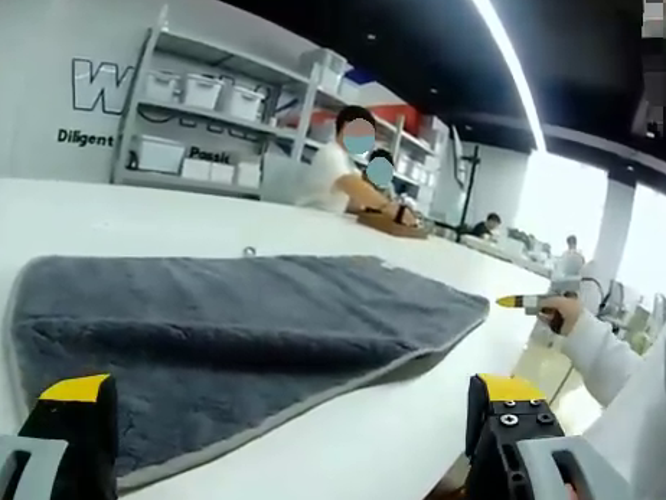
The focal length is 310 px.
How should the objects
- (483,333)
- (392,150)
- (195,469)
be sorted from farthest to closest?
1. (392,150)
2. (483,333)
3. (195,469)

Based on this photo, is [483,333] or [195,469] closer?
[195,469]

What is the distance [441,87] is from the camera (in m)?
3.91

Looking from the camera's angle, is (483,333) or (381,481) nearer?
(381,481)

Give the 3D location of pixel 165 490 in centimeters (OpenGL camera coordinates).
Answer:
(-7.7, -12.3, -9.9)

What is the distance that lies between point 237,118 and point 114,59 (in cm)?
133.2

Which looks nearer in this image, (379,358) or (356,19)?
(379,358)

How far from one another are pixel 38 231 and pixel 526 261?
356.2cm

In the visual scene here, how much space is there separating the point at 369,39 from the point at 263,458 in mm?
3920

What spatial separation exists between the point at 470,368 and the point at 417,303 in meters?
0.17

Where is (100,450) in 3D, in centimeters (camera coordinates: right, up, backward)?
(-6.4, -6.0, -5.4)

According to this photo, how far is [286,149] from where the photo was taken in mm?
3339

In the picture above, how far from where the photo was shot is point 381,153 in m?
2.47

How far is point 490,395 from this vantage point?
0.294 ft

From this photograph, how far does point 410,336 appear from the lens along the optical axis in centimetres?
35.4

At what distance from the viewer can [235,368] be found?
215 millimetres

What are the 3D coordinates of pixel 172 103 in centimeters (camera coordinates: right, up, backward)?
(-113.5, 108.2, -180.6)

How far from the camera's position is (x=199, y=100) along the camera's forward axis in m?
1.93

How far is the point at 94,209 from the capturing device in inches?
20.56

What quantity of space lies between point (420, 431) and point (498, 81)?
4.47 meters

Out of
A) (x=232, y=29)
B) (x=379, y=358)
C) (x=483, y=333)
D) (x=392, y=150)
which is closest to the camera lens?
(x=379, y=358)

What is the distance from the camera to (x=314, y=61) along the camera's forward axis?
278.4 centimetres

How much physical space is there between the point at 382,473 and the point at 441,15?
344.3 centimetres
